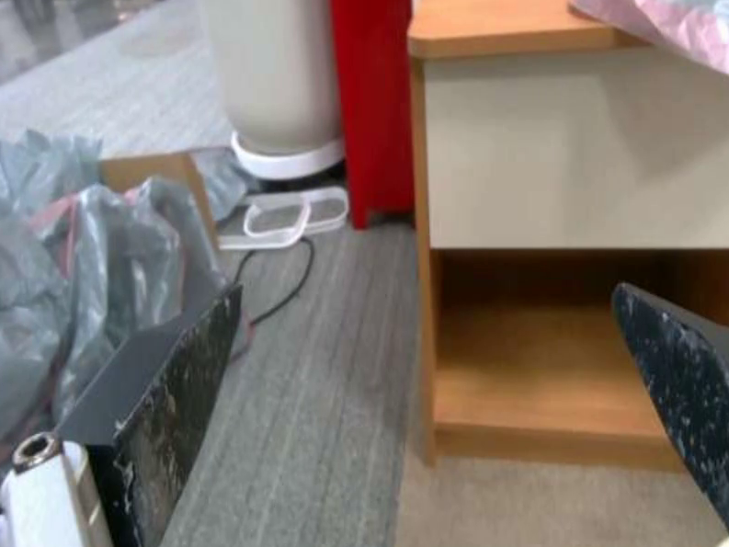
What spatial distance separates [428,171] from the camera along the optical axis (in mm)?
429

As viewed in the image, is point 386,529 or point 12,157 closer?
point 386,529

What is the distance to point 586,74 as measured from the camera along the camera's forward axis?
36.4 centimetres

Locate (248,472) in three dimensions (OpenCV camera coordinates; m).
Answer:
(-0.169, 0.219, 0.662)

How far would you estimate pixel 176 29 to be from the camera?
280.9 cm

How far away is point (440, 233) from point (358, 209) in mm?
604

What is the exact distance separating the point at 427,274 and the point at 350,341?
0.358 metres

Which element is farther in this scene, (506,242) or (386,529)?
(386,529)

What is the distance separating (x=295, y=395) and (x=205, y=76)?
165.7 cm

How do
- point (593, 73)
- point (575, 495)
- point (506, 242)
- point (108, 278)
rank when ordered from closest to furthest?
point (593, 73) < point (506, 242) < point (575, 495) < point (108, 278)

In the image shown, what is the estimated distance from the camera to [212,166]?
1.166 meters

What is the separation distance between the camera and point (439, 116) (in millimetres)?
404

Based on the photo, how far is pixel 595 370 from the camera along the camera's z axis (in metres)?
0.613

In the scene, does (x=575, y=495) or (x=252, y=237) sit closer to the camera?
(x=575, y=495)

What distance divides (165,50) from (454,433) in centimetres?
247.8

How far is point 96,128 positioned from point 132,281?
52.35 inches

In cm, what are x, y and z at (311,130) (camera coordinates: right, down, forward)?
(-12.7, -26.0, 110.1)

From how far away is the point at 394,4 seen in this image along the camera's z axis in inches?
33.11

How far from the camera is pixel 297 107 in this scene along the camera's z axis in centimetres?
106.1

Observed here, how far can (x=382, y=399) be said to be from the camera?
2.369 feet

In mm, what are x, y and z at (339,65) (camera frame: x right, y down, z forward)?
(-48, -310, 905)

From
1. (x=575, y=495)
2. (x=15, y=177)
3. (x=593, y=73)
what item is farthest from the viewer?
(x=15, y=177)

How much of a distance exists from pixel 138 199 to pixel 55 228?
0.396 ft
